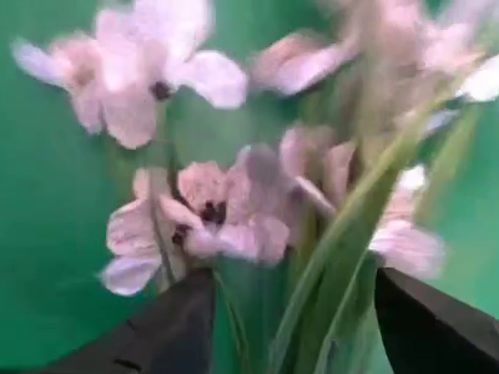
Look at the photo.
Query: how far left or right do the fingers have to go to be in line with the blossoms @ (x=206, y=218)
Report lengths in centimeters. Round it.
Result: Roughly 2 centimeters to the left for the blossoms @ (x=206, y=218).
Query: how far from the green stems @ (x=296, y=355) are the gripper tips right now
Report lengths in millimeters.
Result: Estimated at 18 millimeters.
